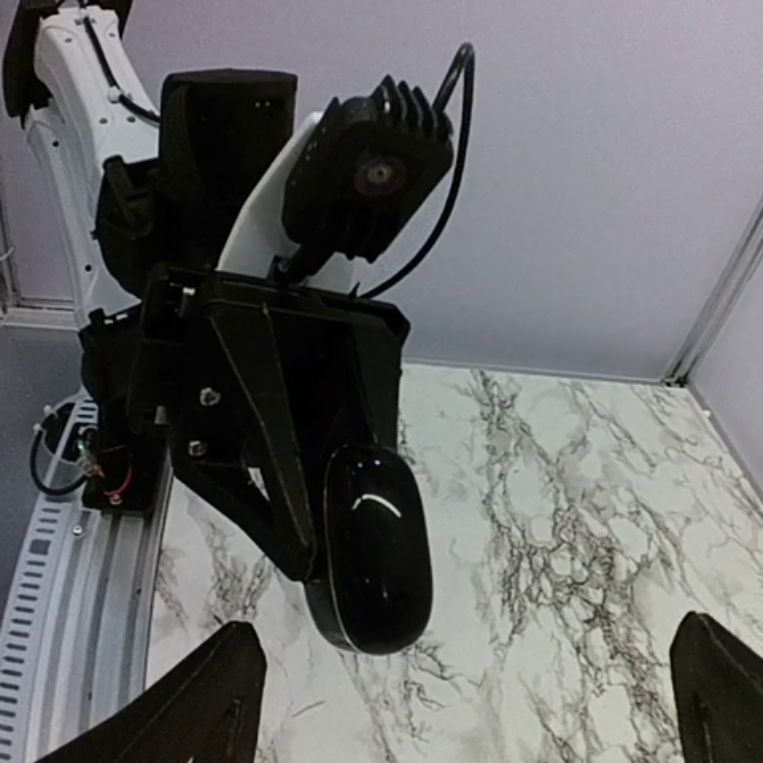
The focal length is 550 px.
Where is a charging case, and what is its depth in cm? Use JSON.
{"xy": [369, 549], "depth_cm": 11.6}
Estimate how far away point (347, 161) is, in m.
0.135
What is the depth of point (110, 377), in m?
0.364
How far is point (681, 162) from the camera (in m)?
0.651
